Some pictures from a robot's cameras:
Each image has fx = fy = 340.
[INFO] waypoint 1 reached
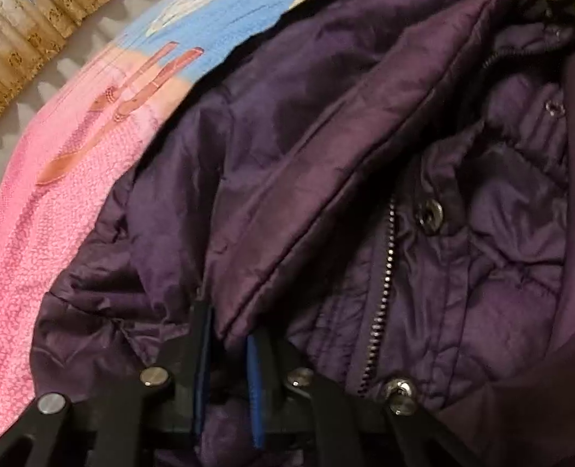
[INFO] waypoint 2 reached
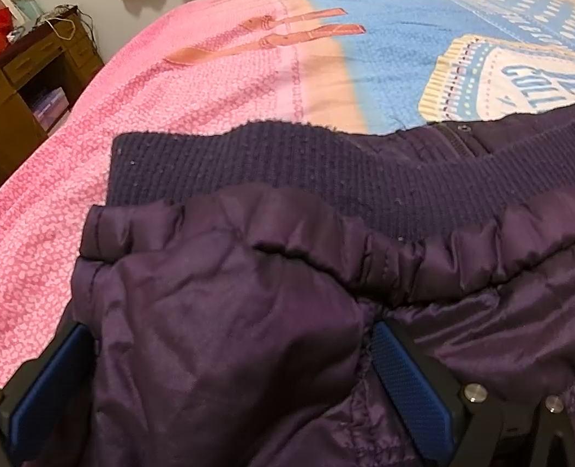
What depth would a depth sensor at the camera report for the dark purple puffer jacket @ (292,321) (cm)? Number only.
7.8
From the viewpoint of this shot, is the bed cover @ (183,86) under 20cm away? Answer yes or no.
no
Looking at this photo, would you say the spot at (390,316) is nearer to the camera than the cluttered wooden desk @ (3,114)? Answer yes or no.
yes
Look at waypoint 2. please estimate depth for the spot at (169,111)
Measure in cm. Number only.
29.8
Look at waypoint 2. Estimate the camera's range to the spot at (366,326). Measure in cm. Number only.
10.3
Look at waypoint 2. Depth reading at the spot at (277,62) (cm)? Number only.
33.3
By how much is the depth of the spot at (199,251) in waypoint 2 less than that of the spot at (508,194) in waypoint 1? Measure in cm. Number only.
2.3
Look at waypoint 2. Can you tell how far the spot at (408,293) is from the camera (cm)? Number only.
11.1
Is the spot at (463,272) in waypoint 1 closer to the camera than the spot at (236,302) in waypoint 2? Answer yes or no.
no
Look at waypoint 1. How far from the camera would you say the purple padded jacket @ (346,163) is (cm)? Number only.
10.4
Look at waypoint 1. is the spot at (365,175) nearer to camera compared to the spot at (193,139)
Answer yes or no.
yes
